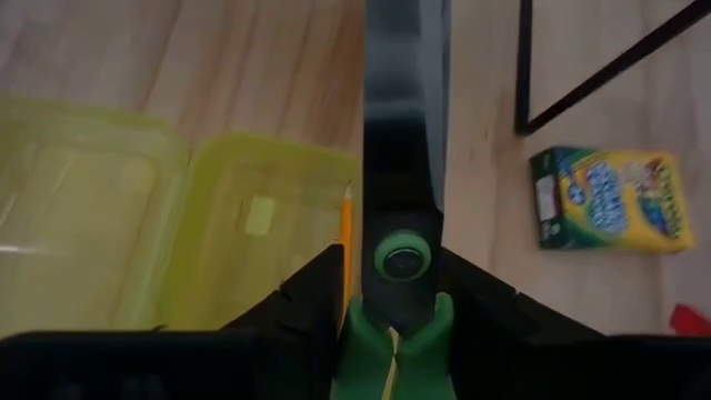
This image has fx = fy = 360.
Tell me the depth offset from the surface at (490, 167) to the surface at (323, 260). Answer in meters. -0.178
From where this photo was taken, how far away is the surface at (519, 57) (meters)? 0.300
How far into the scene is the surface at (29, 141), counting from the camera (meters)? 0.212
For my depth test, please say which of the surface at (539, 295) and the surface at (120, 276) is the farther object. surface at (539, 295)
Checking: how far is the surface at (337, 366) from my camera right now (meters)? 0.078
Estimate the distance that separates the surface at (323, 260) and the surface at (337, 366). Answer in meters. 0.025
